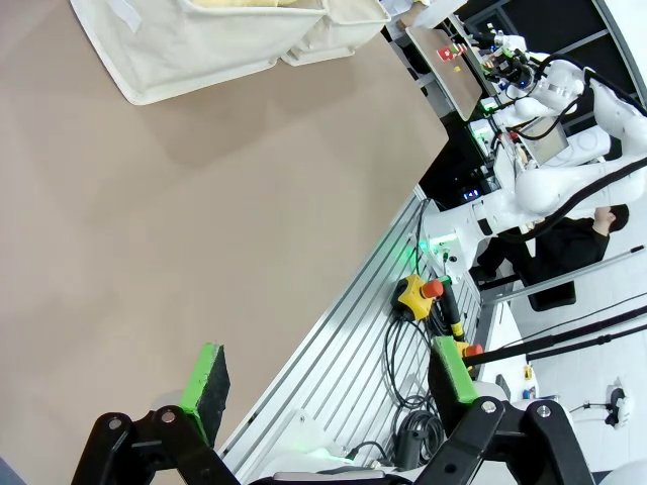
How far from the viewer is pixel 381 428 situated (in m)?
0.66

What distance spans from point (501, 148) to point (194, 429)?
2.42 metres

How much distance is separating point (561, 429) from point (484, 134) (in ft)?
6.64

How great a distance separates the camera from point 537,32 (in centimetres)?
306.7

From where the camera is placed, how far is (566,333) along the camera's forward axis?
575 millimetres

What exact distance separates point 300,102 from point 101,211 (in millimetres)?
373

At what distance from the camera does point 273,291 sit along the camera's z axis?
404 mm

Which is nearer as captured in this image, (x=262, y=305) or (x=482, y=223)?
(x=262, y=305)

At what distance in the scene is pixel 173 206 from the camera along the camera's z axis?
1.135ft

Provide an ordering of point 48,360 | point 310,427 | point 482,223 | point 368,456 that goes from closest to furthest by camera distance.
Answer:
point 48,360
point 310,427
point 368,456
point 482,223

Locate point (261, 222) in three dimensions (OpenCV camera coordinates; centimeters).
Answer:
(-7.2, -3.0, 42.2)

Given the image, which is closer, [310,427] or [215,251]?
[215,251]

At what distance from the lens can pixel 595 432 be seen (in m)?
1.46

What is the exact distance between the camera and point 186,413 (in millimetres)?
95

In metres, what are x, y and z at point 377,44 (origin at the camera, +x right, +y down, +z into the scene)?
(0.153, -0.569, 0.908)

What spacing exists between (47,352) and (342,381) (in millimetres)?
499

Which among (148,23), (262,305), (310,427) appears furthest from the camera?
(310,427)

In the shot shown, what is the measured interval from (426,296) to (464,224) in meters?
0.27

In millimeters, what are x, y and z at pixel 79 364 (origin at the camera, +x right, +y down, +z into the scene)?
(-193, 92, 236)

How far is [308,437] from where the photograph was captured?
1.728 feet

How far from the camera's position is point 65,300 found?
0.24m

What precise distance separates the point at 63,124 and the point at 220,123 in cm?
19.6

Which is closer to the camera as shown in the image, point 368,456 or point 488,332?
point 368,456
